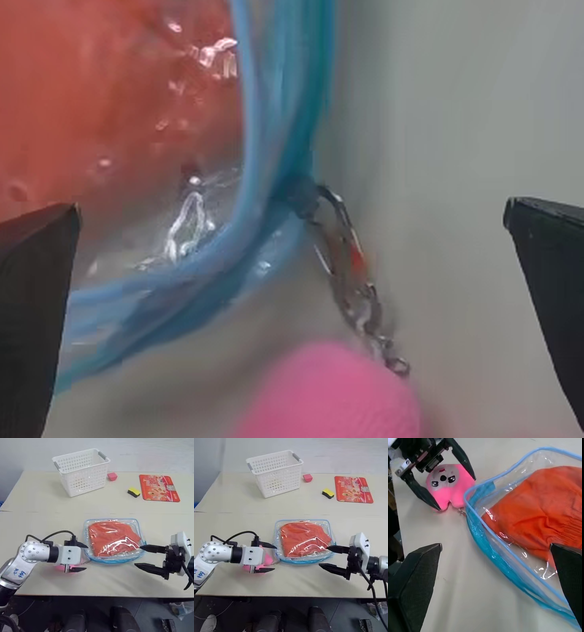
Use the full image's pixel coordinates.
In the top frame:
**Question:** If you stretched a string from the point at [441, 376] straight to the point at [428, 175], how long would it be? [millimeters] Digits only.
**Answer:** 44

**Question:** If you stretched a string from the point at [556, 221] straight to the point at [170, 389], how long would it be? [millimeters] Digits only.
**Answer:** 93

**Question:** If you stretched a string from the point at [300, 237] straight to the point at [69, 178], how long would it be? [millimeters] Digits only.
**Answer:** 54

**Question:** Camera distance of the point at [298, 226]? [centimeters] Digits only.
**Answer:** 14.8

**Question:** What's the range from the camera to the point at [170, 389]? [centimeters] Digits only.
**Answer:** 14.7

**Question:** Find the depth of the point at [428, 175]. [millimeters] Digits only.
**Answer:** 146

